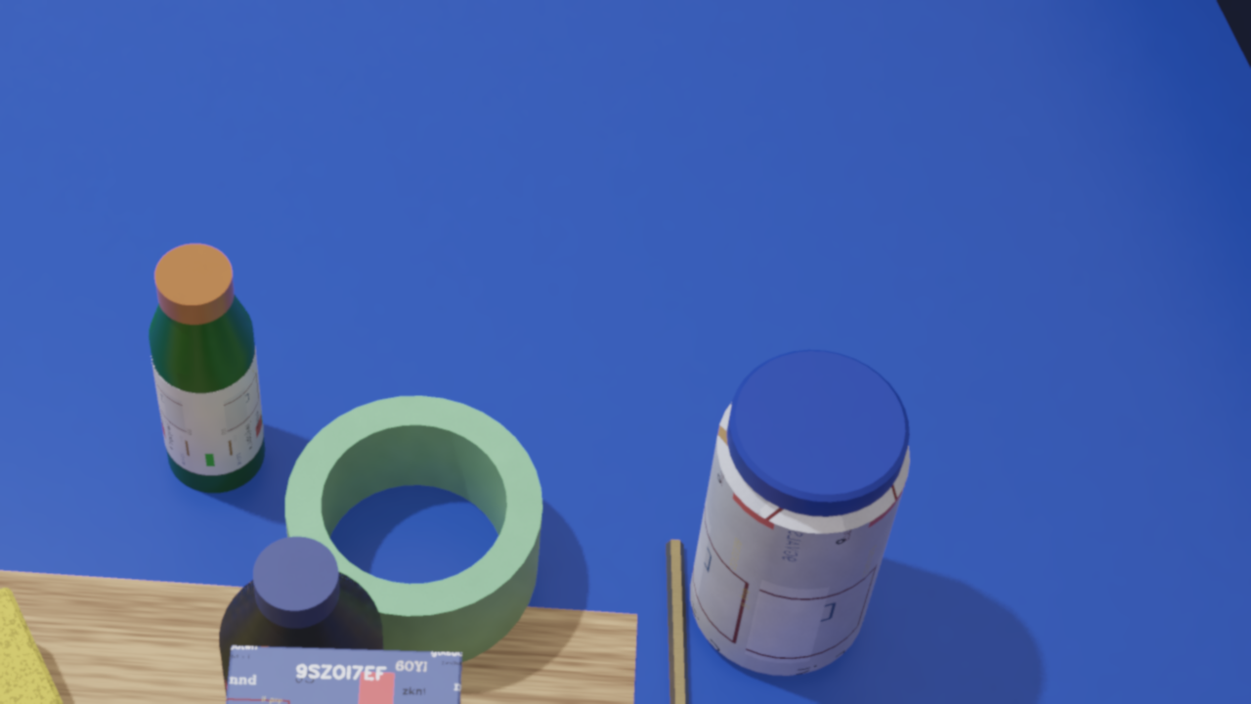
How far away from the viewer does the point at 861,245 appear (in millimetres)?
1158

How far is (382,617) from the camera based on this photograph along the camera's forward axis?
0.978 metres

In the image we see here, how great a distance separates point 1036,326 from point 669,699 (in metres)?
0.264

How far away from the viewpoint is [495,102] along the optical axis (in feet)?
3.916

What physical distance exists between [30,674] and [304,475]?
0.135 meters

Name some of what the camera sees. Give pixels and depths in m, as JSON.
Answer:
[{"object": "bottle", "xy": [205, 372], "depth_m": 0.983}]

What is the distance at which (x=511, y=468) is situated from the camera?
1.017 meters

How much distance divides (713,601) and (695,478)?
0.297 feet

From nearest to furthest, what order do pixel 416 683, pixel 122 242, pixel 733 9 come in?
pixel 416 683
pixel 122 242
pixel 733 9

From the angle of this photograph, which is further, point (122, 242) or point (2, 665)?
point (122, 242)

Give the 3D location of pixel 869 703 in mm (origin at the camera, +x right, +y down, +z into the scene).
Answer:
(101, 146, 1022)

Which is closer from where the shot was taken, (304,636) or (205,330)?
(304,636)

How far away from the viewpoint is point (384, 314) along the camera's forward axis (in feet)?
3.666

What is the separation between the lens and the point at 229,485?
1.055 meters

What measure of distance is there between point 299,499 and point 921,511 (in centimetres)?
27.3

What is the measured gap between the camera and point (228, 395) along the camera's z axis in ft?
3.285

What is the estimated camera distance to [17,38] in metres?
1.196

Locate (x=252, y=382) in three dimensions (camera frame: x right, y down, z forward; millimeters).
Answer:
(-154, 13, 1013)
